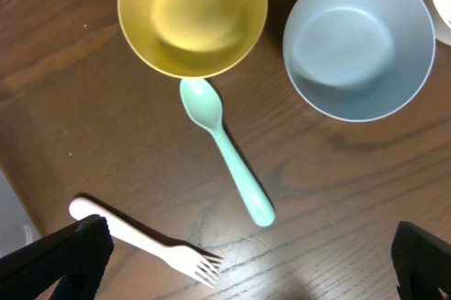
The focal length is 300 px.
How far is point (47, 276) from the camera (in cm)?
6.9
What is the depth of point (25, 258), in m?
0.064
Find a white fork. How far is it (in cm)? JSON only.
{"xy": [148, 240], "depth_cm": 28.7}
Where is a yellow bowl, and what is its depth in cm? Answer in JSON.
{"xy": [193, 20], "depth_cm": 27.7}
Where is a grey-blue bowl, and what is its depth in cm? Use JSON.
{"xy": [358, 46], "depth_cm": 27.6}
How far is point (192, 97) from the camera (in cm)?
27.4
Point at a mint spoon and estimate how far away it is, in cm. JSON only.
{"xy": [227, 155], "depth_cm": 27.8}
